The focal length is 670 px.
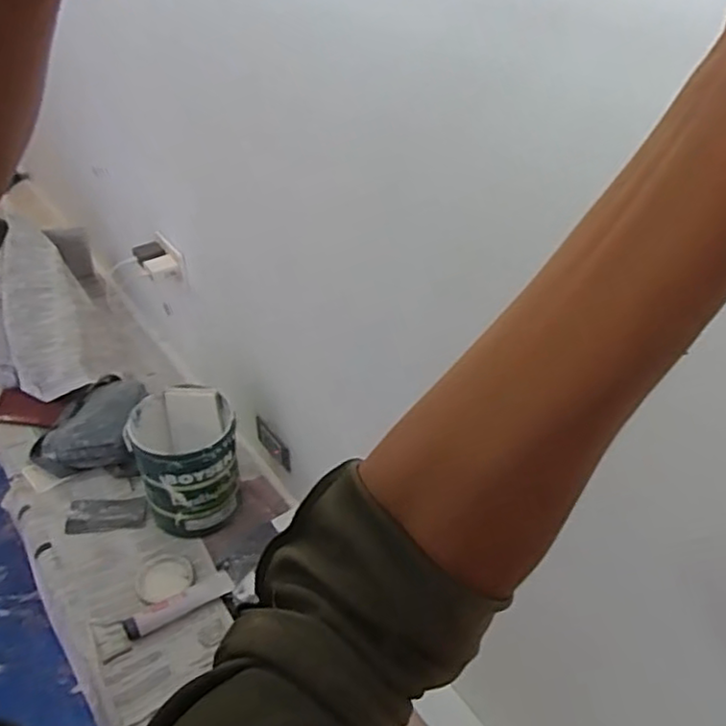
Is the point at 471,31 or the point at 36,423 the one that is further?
the point at 36,423

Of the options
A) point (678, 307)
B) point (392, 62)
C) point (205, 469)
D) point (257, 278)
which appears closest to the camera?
point (678, 307)

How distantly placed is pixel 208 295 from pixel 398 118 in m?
0.596

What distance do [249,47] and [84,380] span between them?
29.24 inches

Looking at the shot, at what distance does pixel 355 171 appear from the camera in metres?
1.409

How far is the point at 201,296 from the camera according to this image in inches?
62.01

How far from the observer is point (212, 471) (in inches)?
43.58

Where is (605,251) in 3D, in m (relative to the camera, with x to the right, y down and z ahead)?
(0.068, -0.031, 0.187)

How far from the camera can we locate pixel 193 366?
5.251 ft

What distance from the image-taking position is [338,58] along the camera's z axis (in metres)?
1.275

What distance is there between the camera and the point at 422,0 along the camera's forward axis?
114.4 cm

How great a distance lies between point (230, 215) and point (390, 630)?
136.4 cm

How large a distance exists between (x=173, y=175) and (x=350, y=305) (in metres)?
0.494

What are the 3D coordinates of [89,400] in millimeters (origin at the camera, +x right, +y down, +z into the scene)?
(-552, 77, 1349)

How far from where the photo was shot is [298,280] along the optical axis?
1525mm

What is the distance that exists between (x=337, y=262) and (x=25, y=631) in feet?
4.780

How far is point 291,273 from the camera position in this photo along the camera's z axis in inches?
59.88

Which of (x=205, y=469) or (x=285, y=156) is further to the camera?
(x=285, y=156)

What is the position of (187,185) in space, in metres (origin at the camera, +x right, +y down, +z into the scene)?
(-0.392, -0.397, 1.494)

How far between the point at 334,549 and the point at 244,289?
132.9 centimetres

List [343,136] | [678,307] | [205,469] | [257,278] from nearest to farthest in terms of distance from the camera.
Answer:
[678,307] → [205,469] → [343,136] → [257,278]

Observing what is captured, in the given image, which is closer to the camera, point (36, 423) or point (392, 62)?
point (392, 62)

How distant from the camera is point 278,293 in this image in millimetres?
1542
